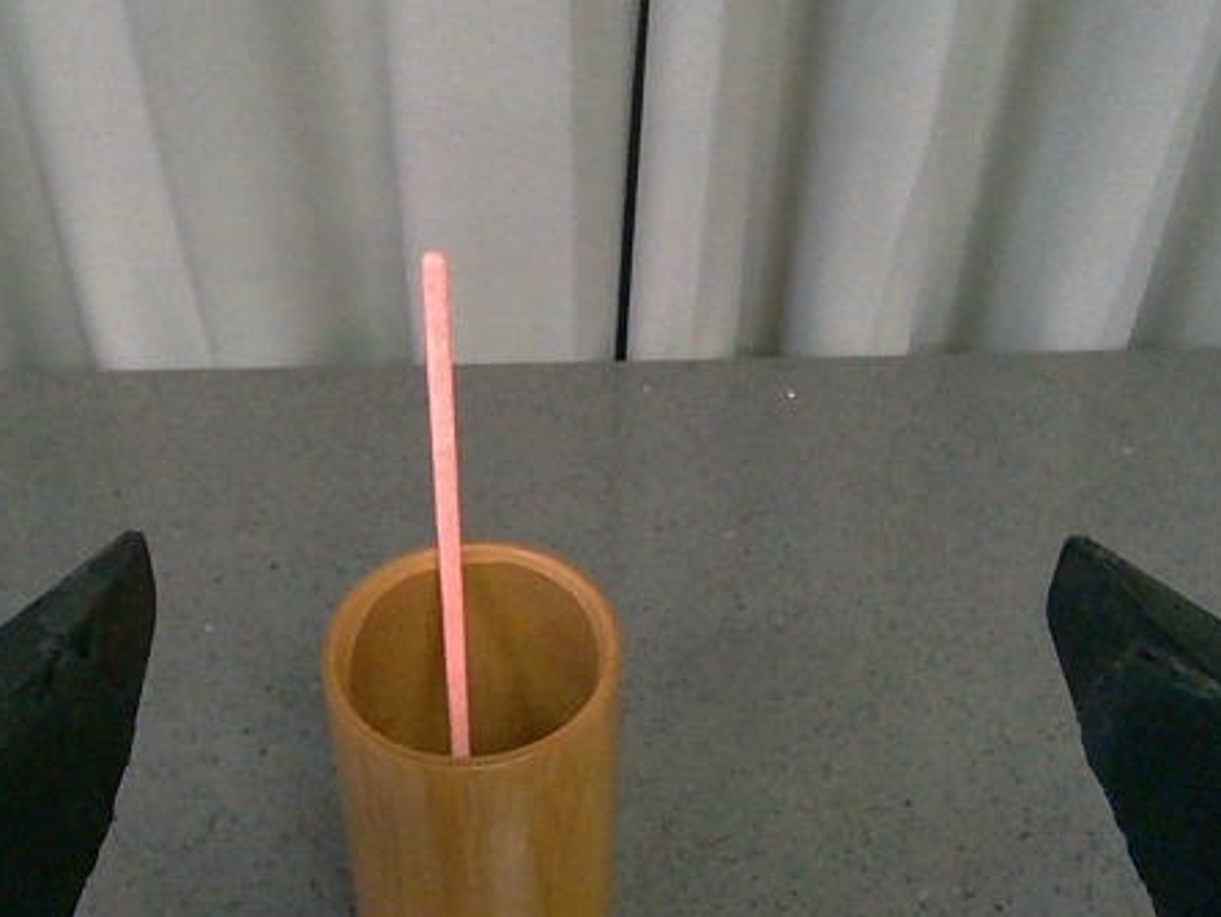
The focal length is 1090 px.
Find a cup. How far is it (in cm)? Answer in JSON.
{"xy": [480, 855], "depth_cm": 27.3}
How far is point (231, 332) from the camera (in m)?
0.649
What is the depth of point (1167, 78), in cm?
57.1
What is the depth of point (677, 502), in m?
0.541
